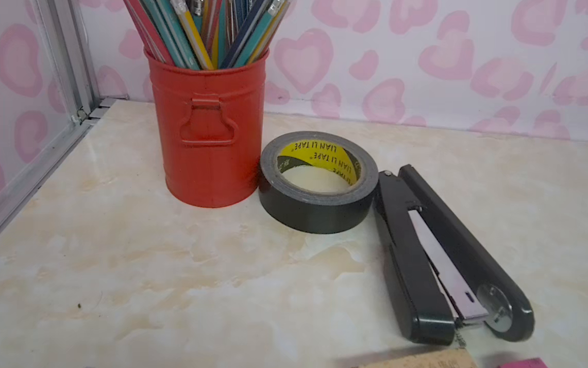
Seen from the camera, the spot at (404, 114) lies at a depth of 0.487 metres.
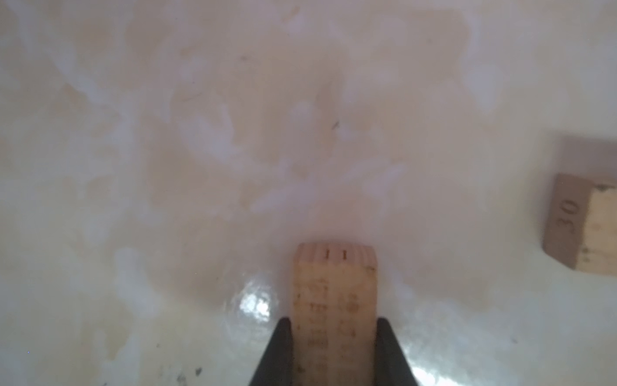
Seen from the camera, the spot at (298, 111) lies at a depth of 0.096 metres.
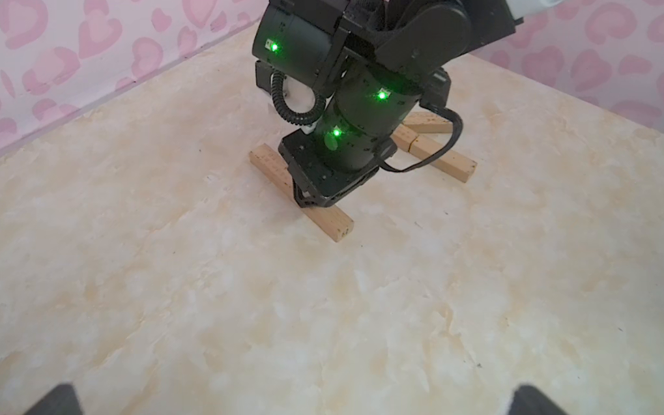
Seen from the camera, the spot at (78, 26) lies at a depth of 0.528 metres.
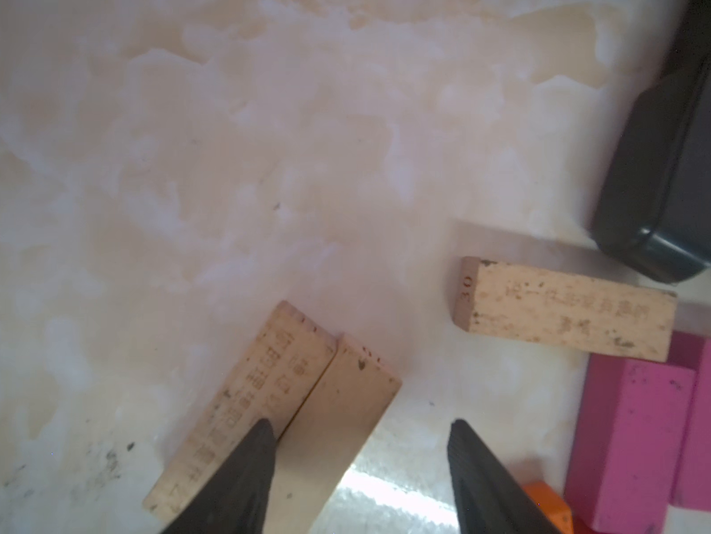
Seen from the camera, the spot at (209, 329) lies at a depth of 0.112 metres.
